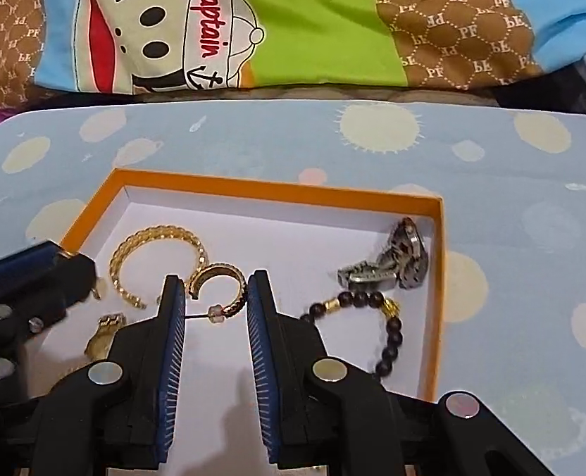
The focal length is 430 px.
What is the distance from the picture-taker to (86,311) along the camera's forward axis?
23.1 centimetres

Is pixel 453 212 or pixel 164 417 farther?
pixel 453 212

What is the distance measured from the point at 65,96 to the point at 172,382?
18.59 inches

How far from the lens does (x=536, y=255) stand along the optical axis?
231 millimetres

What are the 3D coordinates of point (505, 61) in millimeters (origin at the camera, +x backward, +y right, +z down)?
(-347, 204, -153)

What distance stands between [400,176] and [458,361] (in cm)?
13.4

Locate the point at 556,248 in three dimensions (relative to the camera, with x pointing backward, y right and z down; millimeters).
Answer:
(-232, 162, 12)

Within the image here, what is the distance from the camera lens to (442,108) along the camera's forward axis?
1.086 ft

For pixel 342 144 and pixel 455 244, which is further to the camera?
pixel 342 144

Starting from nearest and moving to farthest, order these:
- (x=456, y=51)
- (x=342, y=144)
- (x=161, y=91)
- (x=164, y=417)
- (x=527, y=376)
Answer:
(x=164, y=417) → (x=527, y=376) → (x=342, y=144) → (x=456, y=51) → (x=161, y=91)

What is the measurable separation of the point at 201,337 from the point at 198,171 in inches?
5.25

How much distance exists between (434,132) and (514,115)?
0.08 metres

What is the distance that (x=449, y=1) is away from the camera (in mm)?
349

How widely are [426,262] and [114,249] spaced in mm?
187

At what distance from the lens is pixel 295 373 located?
8.6cm

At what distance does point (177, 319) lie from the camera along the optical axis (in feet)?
0.33

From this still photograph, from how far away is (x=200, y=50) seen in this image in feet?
1.36

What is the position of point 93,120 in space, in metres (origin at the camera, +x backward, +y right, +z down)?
(-0.366, -0.186, -0.109)

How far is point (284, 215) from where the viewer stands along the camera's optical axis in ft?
0.86

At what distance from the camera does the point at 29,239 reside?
273mm

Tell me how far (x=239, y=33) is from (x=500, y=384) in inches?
15.57

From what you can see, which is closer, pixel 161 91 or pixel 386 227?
pixel 386 227

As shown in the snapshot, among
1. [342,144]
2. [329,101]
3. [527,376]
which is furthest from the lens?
[329,101]
